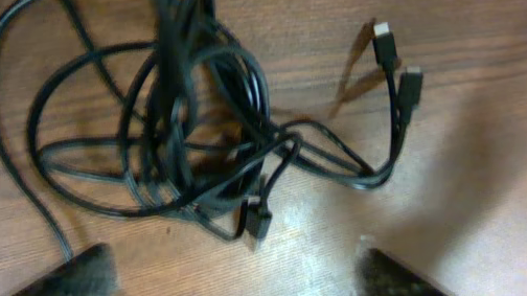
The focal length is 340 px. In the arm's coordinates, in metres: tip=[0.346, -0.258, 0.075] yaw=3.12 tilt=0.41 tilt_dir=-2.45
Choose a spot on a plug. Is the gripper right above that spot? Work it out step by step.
Plug: at (412, 76)
Going straight down, the gripper lands at: (190, 179)
Gap right in the picture ≈ 0.127 m
Gap up in the picture ≈ 0.053 m
Picture right, in the arm's axes = (cos(yaw), sin(yaw)) = (cos(3.12), sin(3.12)) = (-1.000, 0.022)
Picture up, in the arm's axes = (-sin(yaw), cos(yaw)) = (-0.022, -1.000)
Move = gap right * picture right + gap up * picture up = 0.127 * (-1.000, 0.022) + 0.053 * (-0.022, -1.000) = (-0.128, -0.050) m
Goal = tip + move = (0.346, -0.258) + (-0.128, -0.050) = (0.218, -0.308) m
Distance to move = sqrt((-0.128)^2 + (-0.050)^2) = 0.137 m
Lined up (within 0.02 m)? 0.137 >= 0.02, so no
